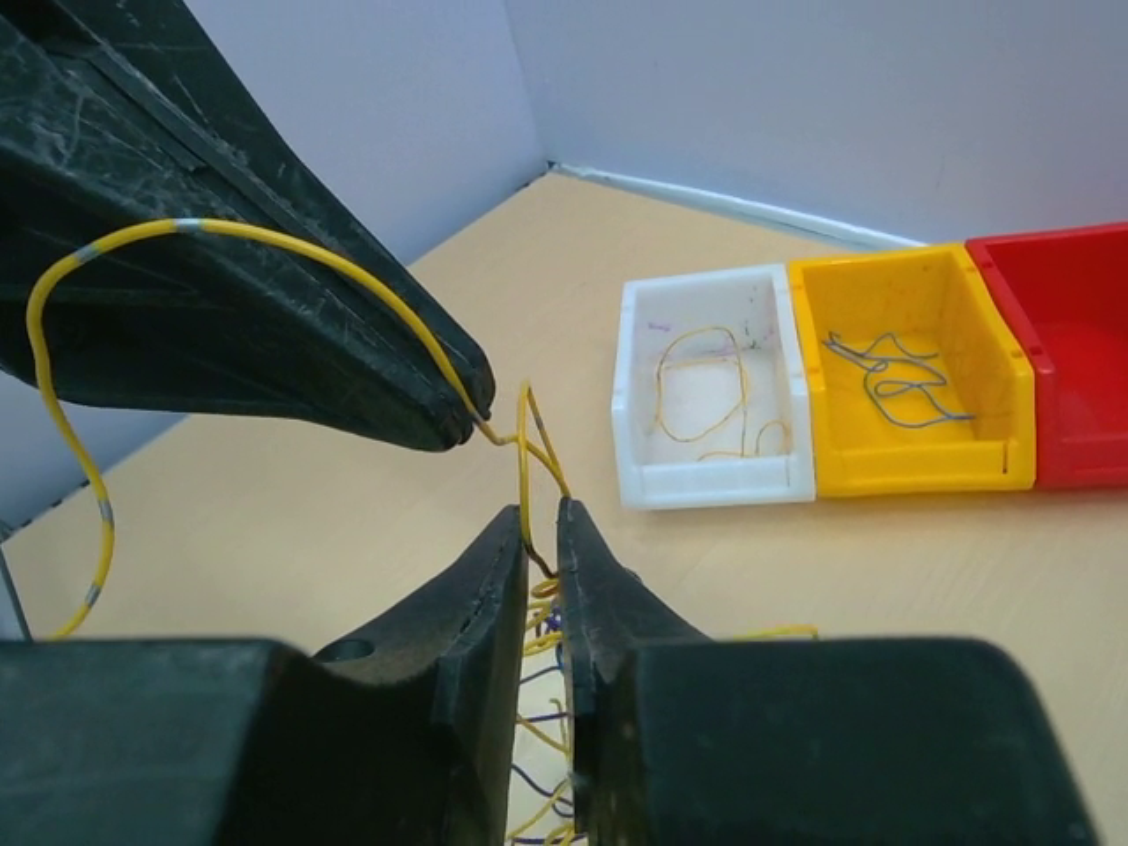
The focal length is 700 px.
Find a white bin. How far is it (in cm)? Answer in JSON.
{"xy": [682, 318], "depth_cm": 53.6}
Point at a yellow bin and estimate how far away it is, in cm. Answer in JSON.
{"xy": [919, 371], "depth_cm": 49.6}
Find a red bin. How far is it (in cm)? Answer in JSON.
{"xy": [1054, 282], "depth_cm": 47.1}
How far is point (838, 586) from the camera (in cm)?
40.6
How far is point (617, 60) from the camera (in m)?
0.744
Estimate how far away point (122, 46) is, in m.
0.087
